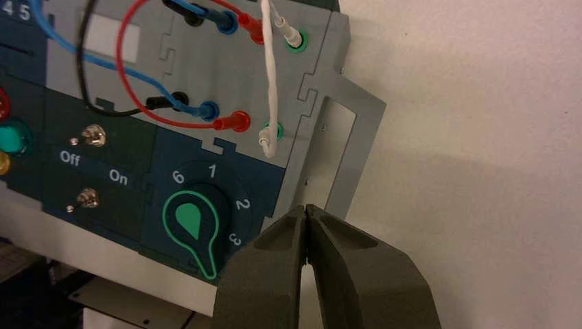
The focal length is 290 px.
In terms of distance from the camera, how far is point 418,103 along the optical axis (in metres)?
0.240

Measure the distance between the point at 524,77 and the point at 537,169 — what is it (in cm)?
7.3

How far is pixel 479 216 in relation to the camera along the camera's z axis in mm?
245

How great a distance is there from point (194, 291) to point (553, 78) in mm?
396

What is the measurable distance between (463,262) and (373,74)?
0.184m

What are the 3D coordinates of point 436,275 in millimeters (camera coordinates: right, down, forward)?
(137, 101, 266)

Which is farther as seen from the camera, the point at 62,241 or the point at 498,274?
the point at 62,241

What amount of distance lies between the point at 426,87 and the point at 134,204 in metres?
0.251

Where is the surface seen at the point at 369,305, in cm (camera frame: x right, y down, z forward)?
(2.0, 3.3, 6.9)

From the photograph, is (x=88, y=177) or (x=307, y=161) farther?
(x=88, y=177)

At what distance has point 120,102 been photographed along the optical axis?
21.2cm

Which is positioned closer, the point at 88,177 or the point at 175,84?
the point at 175,84

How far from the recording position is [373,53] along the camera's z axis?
0.787 feet

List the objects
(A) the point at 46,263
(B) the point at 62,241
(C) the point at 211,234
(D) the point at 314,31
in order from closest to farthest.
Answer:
1. (D) the point at 314,31
2. (C) the point at 211,234
3. (B) the point at 62,241
4. (A) the point at 46,263

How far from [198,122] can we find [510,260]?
27.9 centimetres

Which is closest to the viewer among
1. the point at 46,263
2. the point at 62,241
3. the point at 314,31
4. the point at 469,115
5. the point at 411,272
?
the point at 411,272

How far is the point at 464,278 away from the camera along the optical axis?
261 mm

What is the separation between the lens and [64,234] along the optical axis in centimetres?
36.9

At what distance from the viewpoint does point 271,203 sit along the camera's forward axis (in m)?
0.201

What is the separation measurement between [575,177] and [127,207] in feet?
1.149

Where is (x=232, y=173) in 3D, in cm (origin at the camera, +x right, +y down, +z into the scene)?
(-3.8, 0.5, 20.3)

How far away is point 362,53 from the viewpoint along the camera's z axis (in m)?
0.242

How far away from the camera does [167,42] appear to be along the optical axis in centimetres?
19.3
